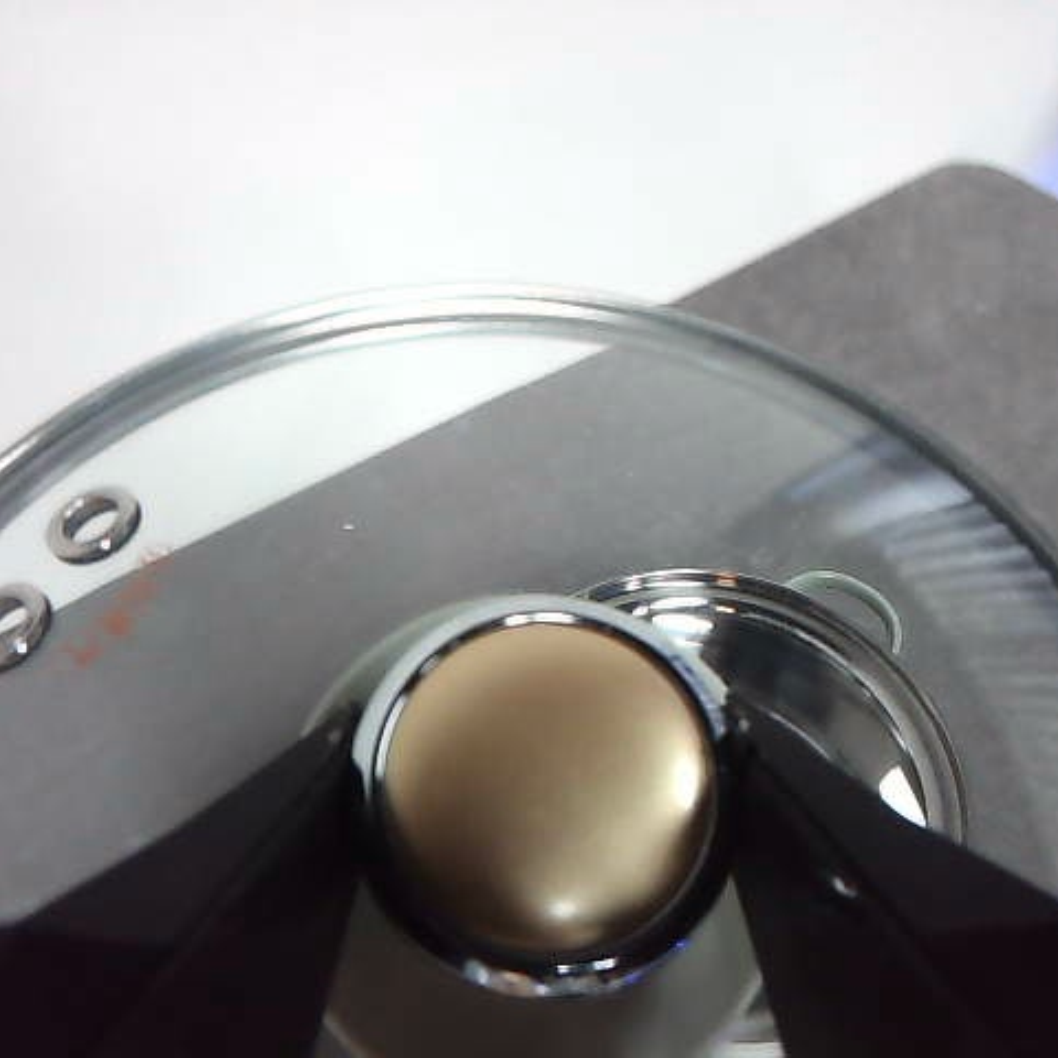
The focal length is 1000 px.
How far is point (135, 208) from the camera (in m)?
0.557
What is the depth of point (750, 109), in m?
0.796
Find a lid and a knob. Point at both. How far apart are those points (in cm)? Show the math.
Lid: at (217, 441), depth ≈ 70.9 cm
Knob: at (545, 807), depth ≈ 10.3 cm
Difference across the image ≈ 24.8 cm
Depth difference = 70.9 - 10.3 = 60.6 cm
Distance = sqrt(difference across the image^2 + depth difference^2) = sqrt(24.8^2 + 60.6^2) = 65.5 cm
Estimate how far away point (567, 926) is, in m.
0.098
